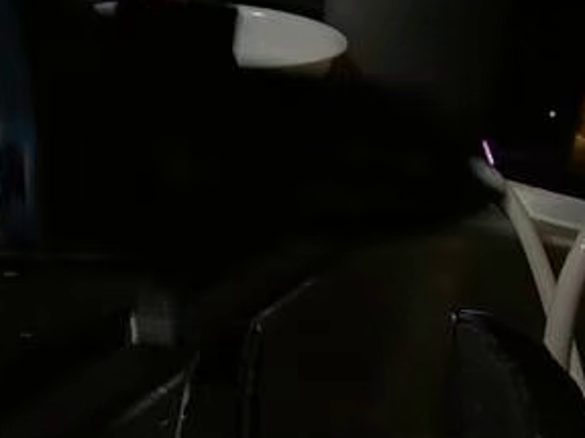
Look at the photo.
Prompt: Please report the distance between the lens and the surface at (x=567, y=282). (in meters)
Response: 0.327 m

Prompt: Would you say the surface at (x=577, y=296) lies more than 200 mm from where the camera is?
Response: Yes

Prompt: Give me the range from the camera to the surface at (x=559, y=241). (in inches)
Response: 18.3 in

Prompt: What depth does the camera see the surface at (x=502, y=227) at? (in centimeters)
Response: 47.3 cm

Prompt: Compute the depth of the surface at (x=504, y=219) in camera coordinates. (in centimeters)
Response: 47.5 cm

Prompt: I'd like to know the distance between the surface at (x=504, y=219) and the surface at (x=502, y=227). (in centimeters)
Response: 0.6 cm

